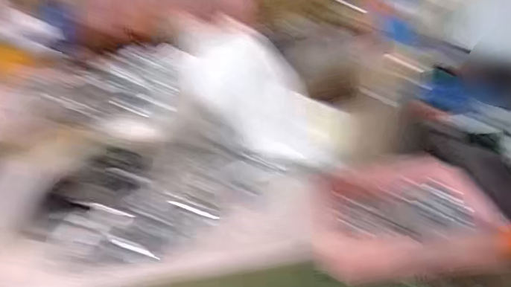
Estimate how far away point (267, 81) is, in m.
0.612
